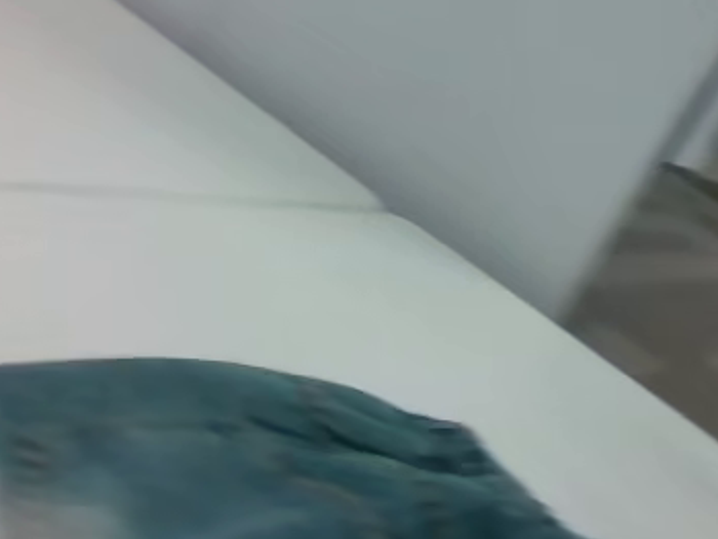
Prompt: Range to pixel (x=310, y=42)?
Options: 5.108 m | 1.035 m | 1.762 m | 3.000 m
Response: 1.035 m

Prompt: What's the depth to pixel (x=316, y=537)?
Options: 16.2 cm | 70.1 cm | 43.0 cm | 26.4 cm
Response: 43.0 cm

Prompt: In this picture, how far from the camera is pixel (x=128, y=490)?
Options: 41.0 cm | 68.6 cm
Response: 41.0 cm

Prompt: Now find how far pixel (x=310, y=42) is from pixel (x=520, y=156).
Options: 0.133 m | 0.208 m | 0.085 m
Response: 0.208 m

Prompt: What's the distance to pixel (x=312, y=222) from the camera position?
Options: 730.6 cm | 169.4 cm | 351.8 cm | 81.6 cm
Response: 81.6 cm

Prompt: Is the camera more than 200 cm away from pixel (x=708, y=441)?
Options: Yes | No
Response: No

